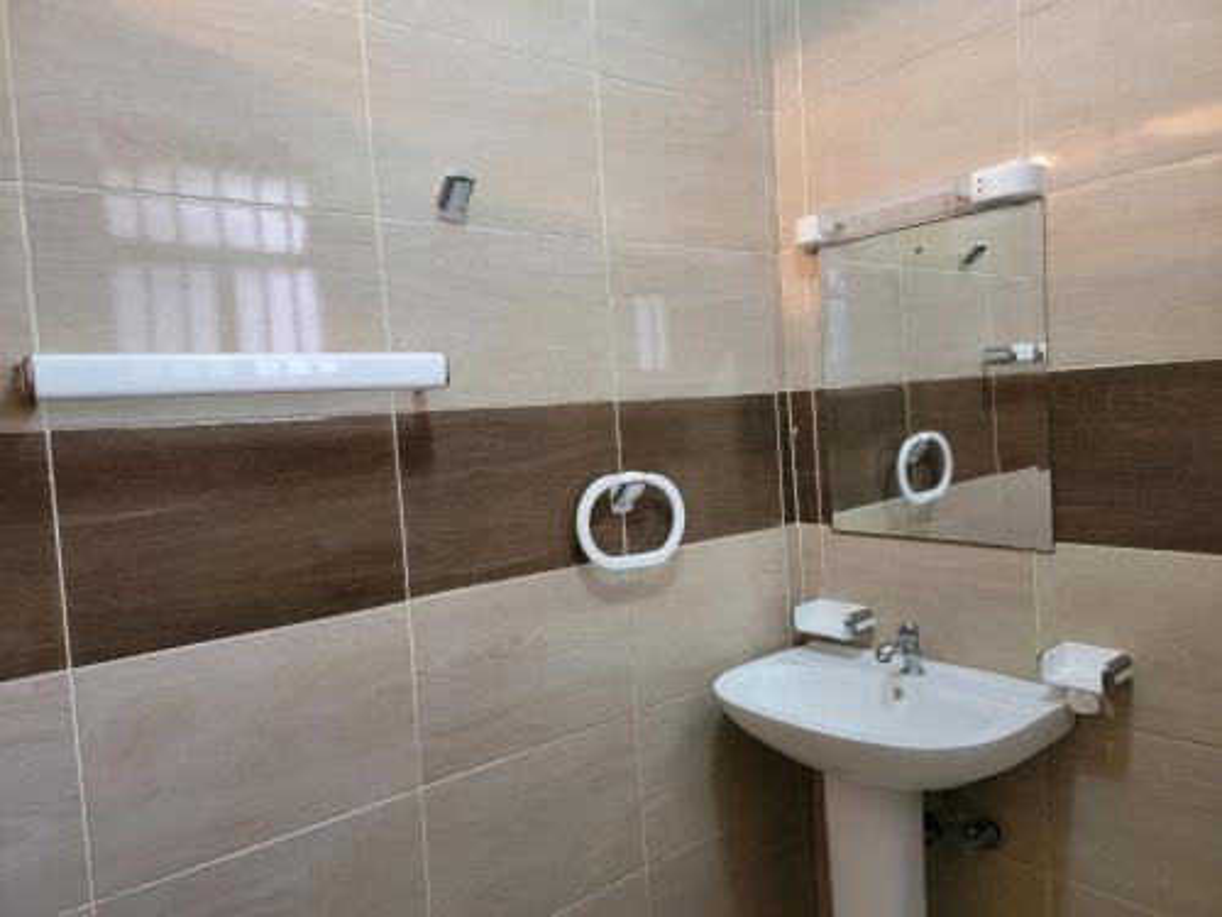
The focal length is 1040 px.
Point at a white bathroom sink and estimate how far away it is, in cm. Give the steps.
Position in the image: (893, 717)
Edges: (717, 695), (1064, 734)
Span in pixels = sqrt((1064 - 717)**2 + (734 - 695)**2) = 349 px
Real span ~ 58.9 cm
Distance from the camera = focal length * real span / span in pixels = 1040 * 58.9 / 349 = 175.5 cm
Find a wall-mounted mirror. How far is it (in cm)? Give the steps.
Position in the image: (939, 380)
Edges: (939, 223), (939, 539)
Span in pixels = 539 - 223 = 316 px
Real span ~ 56.7 cm
Distance from the camera = focal length * real span / span in pixels = 1040 * 56.7 / 316 = 186.6 cm
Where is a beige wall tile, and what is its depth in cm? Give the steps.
Position in the image: (201, 292)
Edges: (35, 272), (380, 309)
Span in pixels = sqrt((380 - 35)**2 + (309 - 272)**2) = 347 px
Real span ~ 46.8 cm
Distance from the camera = focal length * real span / span in pixels = 1040 * 46.8 / 347 = 140.3 cm
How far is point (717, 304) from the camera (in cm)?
198.1
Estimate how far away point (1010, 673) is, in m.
1.815
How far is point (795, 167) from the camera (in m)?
2.056
